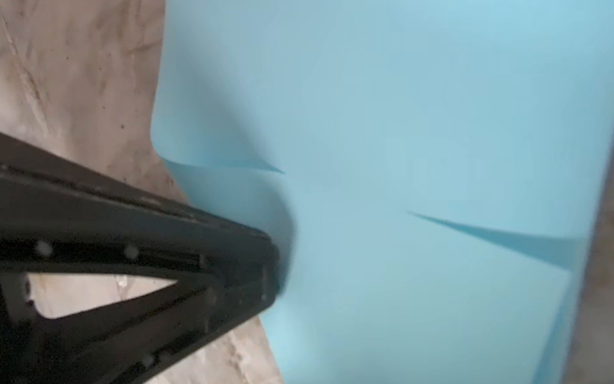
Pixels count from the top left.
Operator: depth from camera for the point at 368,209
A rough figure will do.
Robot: around 86 millimeters
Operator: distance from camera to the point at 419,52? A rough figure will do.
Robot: around 74 millimeters
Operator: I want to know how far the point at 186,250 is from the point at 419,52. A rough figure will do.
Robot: around 54 millimeters
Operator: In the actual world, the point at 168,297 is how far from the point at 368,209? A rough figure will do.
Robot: around 51 millimeters
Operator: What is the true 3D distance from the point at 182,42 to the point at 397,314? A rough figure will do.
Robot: around 82 millimeters
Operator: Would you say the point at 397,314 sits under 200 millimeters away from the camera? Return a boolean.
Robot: true
